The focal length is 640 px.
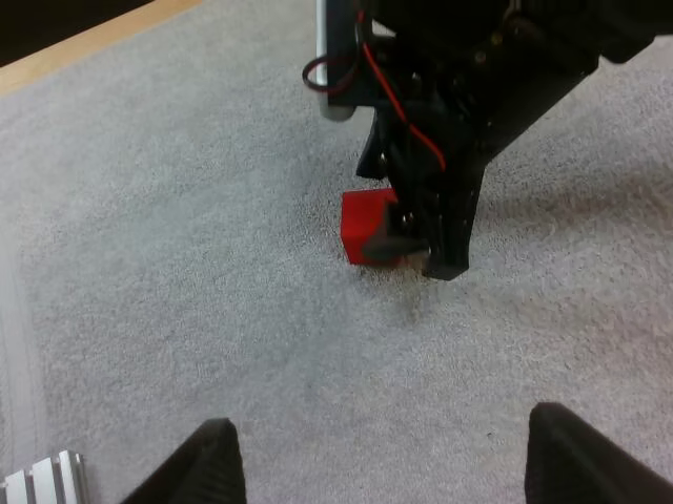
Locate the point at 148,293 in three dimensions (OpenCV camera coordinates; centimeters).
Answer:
(-15.6, 2.3, 49.9)

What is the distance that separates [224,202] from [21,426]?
0.734 feet

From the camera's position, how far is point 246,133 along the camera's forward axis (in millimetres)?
564

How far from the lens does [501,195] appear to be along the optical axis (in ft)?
1.586

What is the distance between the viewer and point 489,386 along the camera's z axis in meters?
0.413

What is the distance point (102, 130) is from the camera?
0.598 metres

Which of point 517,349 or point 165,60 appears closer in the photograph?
point 517,349

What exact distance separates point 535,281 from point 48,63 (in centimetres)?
53.5

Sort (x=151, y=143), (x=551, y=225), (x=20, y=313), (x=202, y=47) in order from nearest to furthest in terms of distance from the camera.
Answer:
(x=551, y=225) < (x=20, y=313) < (x=151, y=143) < (x=202, y=47)

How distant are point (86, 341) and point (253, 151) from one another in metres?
0.205

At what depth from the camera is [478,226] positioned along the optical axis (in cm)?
47.4

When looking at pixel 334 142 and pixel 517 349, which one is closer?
pixel 517 349

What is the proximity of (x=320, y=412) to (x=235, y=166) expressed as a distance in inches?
9.16

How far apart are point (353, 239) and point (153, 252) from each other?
0.182 metres

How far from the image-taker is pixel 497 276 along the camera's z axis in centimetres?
45.1

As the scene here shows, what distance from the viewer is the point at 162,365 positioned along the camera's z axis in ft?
1.527

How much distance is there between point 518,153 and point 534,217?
0.198ft

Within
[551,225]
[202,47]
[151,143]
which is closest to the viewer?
[551,225]

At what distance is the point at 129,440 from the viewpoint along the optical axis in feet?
1.447

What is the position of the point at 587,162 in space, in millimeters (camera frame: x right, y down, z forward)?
(178, -76, 484)

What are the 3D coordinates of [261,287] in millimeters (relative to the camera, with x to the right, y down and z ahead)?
(-67, 18, 483)

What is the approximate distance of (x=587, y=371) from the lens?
40.7 cm

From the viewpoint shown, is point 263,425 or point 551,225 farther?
point 551,225
